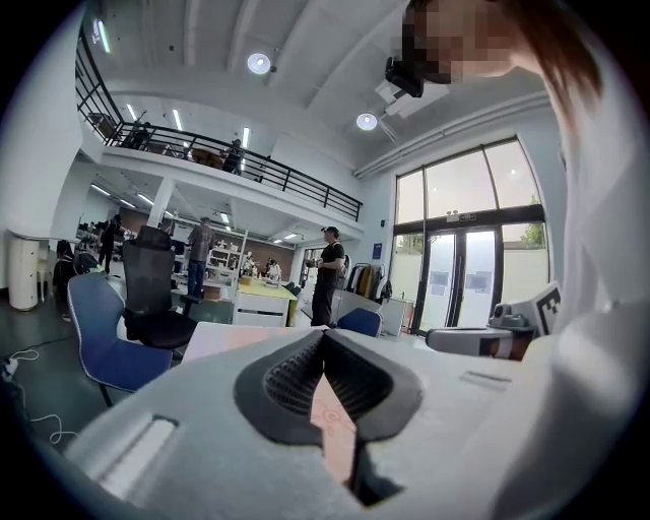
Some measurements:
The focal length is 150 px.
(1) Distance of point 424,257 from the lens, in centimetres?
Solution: 322.1 cm
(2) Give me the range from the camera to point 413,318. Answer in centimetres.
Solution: 312.7 cm
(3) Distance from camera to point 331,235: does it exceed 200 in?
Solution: No
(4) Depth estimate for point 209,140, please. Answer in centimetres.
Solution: 263.5 cm
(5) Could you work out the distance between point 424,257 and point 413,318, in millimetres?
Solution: 1450 mm
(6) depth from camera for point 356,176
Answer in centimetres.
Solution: 508.9 cm
